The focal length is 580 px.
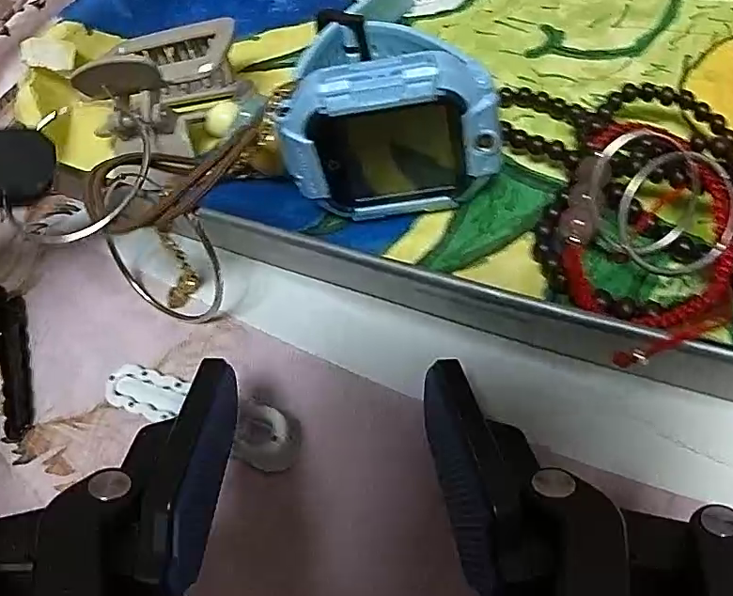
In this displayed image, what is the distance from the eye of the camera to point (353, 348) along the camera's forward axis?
0.14m

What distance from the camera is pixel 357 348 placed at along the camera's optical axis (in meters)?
0.14

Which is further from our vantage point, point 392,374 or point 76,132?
point 76,132

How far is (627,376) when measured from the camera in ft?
0.39

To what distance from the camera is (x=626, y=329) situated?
9.0 cm

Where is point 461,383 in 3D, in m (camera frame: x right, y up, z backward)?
(0.018, -0.016, -0.108)

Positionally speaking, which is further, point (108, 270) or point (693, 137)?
point (108, 270)

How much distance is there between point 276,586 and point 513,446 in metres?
0.06

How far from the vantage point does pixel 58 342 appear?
158 mm

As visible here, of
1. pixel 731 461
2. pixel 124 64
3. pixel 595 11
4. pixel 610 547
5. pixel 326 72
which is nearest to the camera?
pixel 610 547

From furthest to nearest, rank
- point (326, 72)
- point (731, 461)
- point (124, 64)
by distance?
point (124, 64) > point (326, 72) > point (731, 461)

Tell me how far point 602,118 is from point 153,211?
119 millimetres

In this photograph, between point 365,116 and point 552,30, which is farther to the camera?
point 552,30

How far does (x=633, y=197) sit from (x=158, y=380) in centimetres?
13.1

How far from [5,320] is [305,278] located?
0.10 meters

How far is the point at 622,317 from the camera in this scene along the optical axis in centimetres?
11.3

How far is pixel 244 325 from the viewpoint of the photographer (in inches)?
5.81

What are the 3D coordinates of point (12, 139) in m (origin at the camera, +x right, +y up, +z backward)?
(-0.088, 0.037, -0.120)

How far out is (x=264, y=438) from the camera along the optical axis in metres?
0.12

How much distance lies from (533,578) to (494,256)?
0.280 ft

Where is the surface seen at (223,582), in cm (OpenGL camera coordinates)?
(-3.0, -6.3, -11.2)

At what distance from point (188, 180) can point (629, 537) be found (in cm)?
11.9

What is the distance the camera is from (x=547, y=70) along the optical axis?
0.17m
